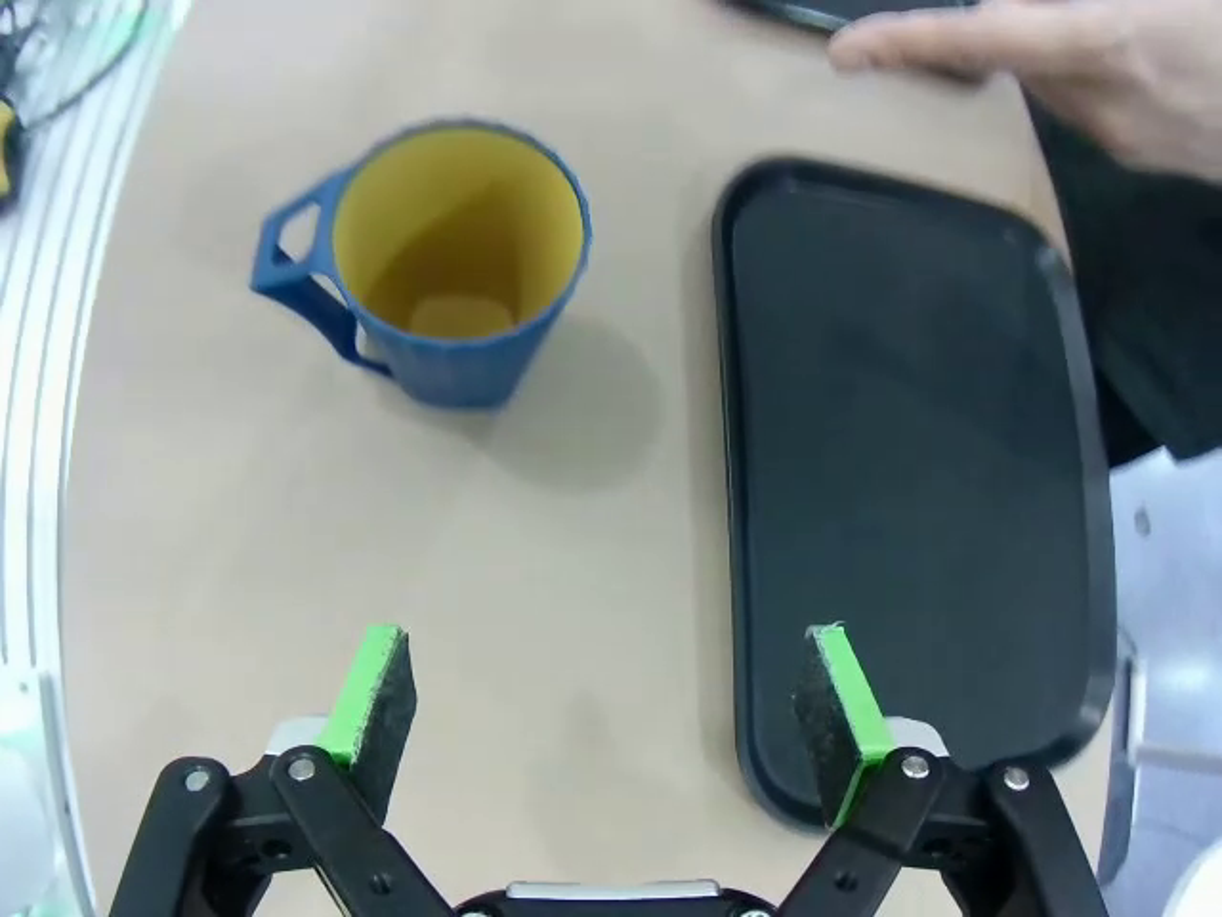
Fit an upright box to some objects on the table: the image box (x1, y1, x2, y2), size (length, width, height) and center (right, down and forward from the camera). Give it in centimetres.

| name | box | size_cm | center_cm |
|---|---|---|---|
| blue mug | [250, 120, 592, 409] | [10.0, 7.8, 12.0] | [-6.7, -6.4, 24.7] |

